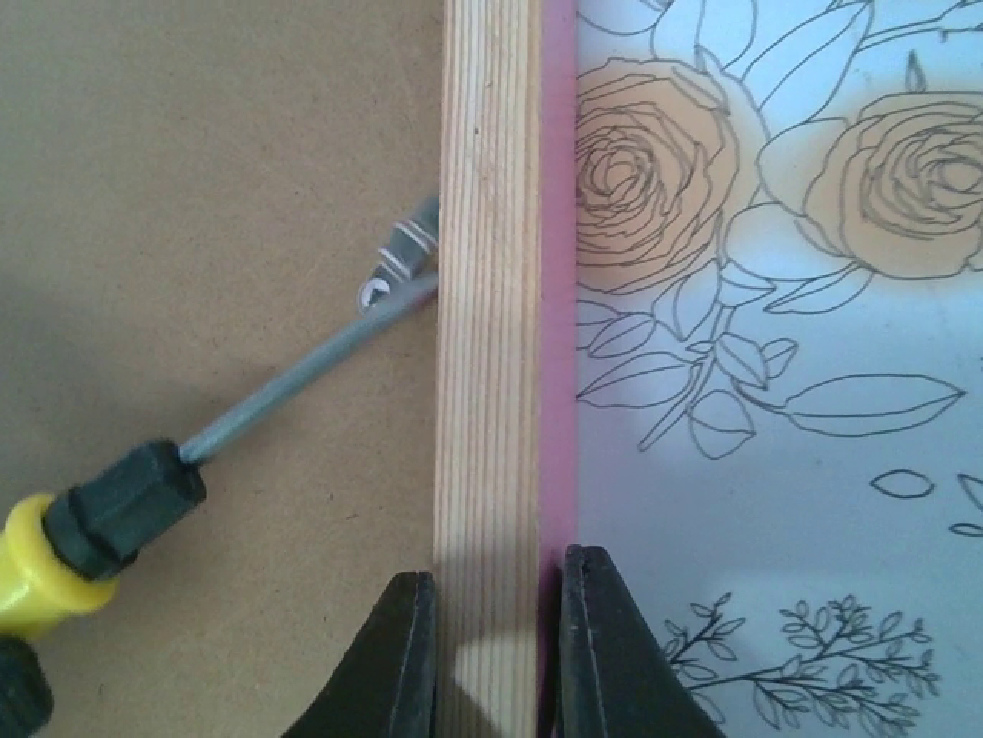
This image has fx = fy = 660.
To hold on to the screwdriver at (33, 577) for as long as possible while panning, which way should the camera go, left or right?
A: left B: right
A
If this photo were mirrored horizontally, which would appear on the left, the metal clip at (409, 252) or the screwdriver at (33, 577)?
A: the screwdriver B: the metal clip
B
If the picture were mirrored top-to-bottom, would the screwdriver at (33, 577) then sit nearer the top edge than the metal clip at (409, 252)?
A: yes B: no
A
